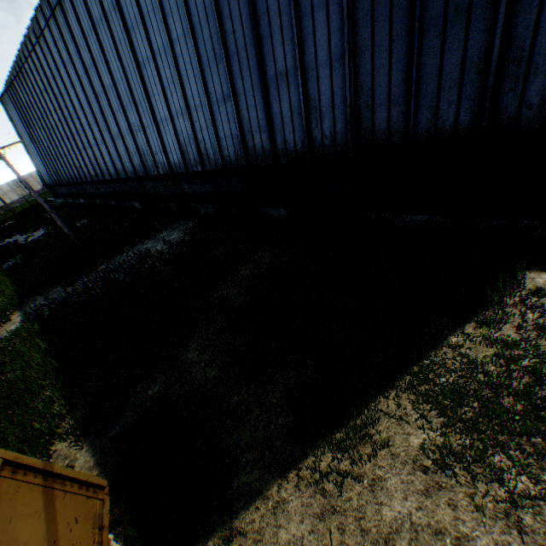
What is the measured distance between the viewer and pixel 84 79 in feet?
52.4

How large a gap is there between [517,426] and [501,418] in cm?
27

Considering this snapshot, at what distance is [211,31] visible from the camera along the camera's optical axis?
889cm

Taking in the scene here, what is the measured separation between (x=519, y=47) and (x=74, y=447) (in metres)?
11.6

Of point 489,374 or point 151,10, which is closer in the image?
point 489,374

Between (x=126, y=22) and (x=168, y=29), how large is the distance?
3018 mm

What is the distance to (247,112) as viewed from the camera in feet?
30.6

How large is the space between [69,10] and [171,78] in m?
8.63

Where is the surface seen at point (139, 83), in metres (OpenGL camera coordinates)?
(-6.18, 8.79, -12.64)

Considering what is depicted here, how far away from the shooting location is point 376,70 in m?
6.39

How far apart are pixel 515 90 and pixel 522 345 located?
4.67 meters

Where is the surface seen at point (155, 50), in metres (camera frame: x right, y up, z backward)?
(-4.72, 8.94, -10.98)

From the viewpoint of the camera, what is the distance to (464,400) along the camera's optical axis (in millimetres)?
4109

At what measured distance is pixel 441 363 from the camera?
4672mm

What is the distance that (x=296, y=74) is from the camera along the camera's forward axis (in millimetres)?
7672

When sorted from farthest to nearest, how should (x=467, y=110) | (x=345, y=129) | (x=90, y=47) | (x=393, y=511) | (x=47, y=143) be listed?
(x=47, y=143), (x=90, y=47), (x=345, y=129), (x=467, y=110), (x=393, y=511)

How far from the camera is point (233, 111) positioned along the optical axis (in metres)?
9.73

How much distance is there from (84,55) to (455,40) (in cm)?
1827

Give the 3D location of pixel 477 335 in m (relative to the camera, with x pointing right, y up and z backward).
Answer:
(3.60, -1.11, -4.82)

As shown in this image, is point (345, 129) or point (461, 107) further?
point (345, 129)

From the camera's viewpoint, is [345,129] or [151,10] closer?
[345,129]

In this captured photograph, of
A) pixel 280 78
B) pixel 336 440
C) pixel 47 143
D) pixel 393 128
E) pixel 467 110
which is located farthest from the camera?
pixel 47 143

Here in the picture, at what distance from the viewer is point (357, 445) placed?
13.6 feet
